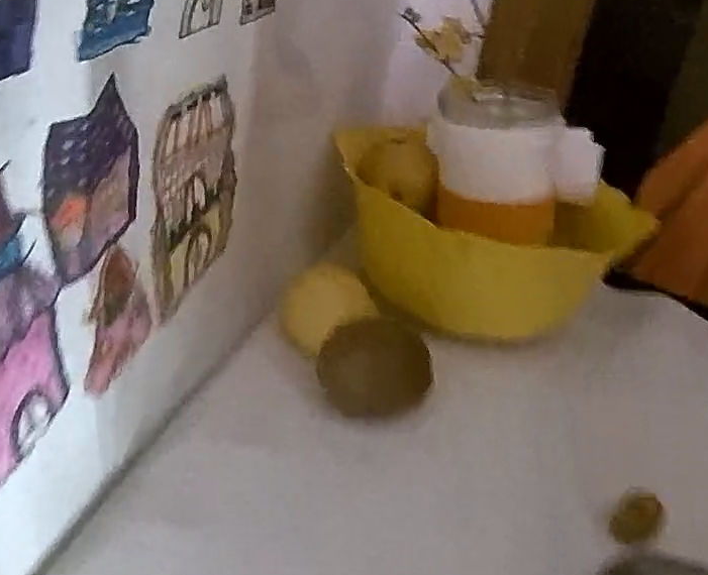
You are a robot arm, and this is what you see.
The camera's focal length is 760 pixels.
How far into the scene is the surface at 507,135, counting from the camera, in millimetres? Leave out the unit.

441

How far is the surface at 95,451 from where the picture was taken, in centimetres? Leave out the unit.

29.6

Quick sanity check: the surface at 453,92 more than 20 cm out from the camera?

Yes.

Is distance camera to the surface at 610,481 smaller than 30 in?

Yes.

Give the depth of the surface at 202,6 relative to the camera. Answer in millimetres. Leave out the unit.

297

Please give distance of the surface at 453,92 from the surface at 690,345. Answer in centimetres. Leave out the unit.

27.5

